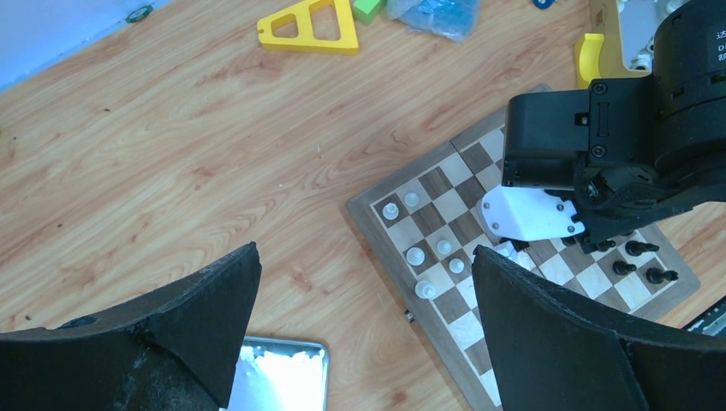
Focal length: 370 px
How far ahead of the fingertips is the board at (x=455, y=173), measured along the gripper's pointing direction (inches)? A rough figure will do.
About 9 inches.

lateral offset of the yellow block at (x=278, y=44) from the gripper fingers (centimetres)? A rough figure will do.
Around 12 centimetres to the left.

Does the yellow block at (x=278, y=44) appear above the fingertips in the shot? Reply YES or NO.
YES.

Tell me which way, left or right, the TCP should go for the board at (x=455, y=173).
Going by the photo, right.

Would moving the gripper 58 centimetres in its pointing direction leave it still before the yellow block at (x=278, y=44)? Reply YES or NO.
NO.

